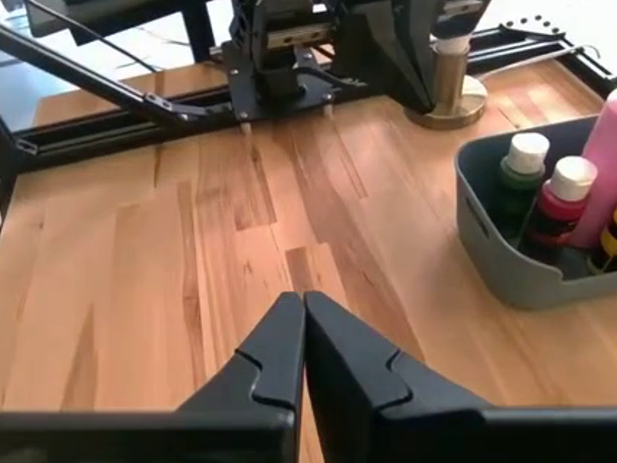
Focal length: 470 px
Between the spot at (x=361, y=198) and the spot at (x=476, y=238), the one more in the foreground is the spot at (x=476, y=238).
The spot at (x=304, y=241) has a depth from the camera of 469 millimeters.
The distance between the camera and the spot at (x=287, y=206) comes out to 502 millimeters.
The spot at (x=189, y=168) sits 556 millimeters from the camera.
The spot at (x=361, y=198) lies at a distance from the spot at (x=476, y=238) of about 136 millimeters.
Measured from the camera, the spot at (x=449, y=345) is 388 millimeters away.
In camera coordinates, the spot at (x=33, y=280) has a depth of 458 millimeters.
